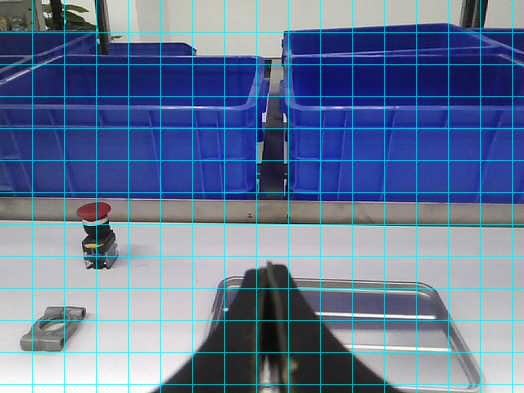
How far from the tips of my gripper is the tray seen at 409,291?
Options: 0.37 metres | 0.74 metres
0.37 metres
